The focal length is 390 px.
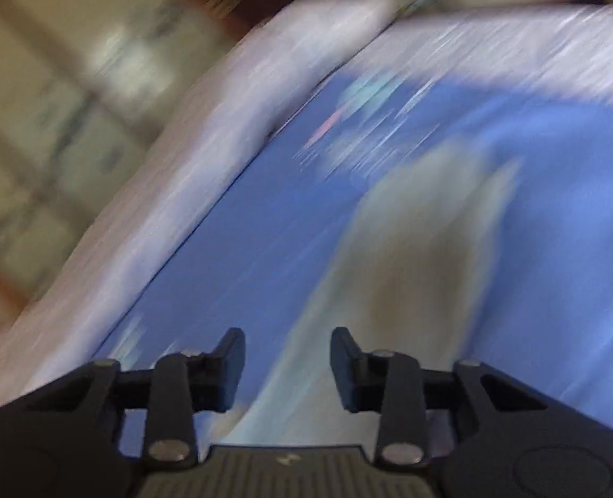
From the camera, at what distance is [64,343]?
0.762m

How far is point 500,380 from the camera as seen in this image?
3.05 inches

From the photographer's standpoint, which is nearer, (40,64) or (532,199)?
(532,199)

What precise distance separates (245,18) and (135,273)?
69.82 inches

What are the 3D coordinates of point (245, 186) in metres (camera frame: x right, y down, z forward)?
(-0.108, -0.111, 0.682)

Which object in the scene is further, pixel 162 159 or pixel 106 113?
pixel 106 113

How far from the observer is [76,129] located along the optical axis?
1.776 meters

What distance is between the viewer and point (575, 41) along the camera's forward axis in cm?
27.1

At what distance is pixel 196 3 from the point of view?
1657 mm

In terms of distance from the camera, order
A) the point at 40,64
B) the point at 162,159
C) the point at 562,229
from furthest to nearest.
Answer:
the point at 40,64
the point at 162,159
the point at 562,229

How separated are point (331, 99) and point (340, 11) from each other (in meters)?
0.232

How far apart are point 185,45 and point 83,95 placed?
0.606m

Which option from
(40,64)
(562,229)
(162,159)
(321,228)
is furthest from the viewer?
(40,64)

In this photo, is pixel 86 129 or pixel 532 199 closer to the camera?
pixel 532 199

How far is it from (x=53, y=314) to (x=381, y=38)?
1222mm

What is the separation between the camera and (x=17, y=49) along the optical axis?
1452 mm

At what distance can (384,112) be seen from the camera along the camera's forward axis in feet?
1.526

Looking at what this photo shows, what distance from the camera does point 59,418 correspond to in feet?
0.181

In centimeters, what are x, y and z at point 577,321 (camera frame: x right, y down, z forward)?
(14.0, 3.8, 16.4)

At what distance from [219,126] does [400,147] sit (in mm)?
432

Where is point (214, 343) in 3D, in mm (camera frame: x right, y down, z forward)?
(-102, 107, 422)

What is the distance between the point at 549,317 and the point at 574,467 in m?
0.159

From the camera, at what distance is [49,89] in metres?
1.623
